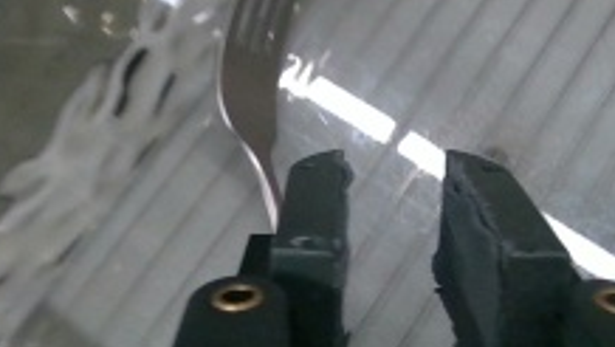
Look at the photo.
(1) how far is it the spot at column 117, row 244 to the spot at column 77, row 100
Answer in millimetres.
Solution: About 47mm
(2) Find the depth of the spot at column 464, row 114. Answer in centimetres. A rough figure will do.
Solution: About 16cm
